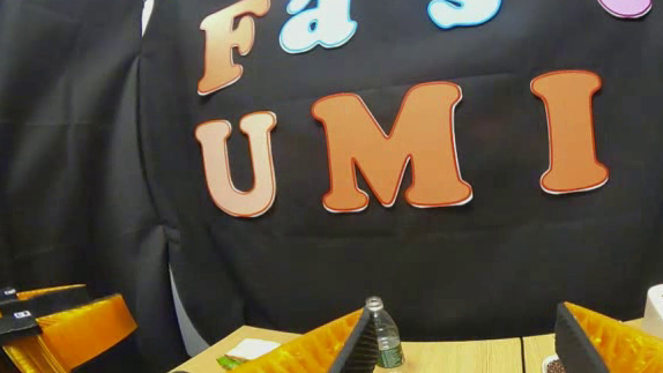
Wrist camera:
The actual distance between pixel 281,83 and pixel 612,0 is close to 0.87m.
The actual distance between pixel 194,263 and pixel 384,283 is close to 0.61m.
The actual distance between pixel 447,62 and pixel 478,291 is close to 0.62m.
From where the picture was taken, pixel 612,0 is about 0.57m away.
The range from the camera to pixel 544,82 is 0.68m.
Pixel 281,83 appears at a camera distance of 0.93m.
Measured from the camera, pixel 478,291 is 0.80m away.
